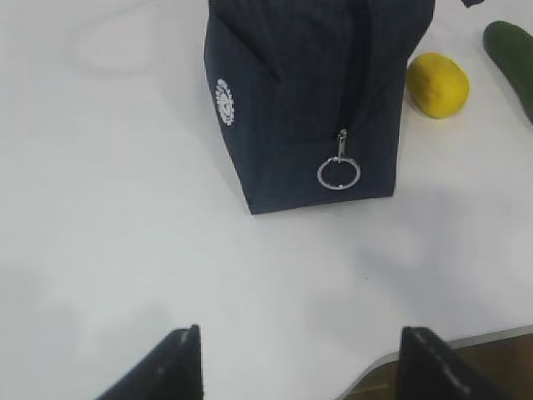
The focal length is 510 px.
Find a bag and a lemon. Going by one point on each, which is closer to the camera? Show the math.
Bag: pixel (305, 74), depth ~ 28.6 cm
Lemon: pixel (438, 85), depth ~ 43.1 cm
Comparison: 28.6 < 43.1
Closer: bag
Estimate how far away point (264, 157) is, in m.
0.33
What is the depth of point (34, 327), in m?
0.31
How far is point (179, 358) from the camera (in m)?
0.11
